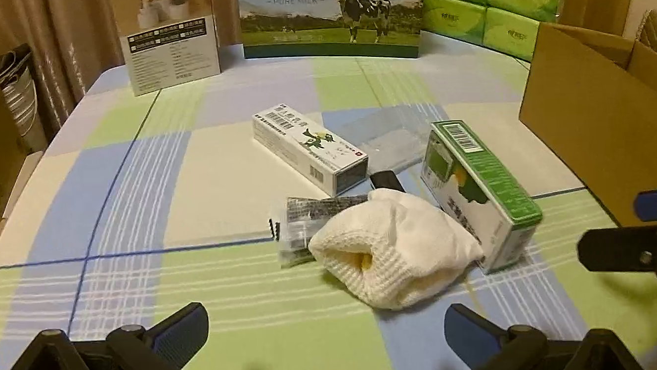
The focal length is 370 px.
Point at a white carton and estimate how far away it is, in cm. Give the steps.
Position in the image: (310, 148)
Endpoints: (293, 168), (324, 127)
Apparent span = sqrt((324 - 293)^2 + (168 - 127)^2) = 51 px
Actual span ≈ 4.6 cm
Distance = focal length * actual span / apparent span = 370 * 4.6 / 51 = 33.4 cm
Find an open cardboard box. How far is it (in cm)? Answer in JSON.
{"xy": [599, 110], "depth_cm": 26.7}
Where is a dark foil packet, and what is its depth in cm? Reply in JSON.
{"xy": [310, 219], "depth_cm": 25.9}
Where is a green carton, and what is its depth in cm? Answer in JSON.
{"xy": [482, 194], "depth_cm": 23.2}
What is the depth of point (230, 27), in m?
1.162
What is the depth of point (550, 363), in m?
0.077
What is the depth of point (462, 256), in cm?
22.8
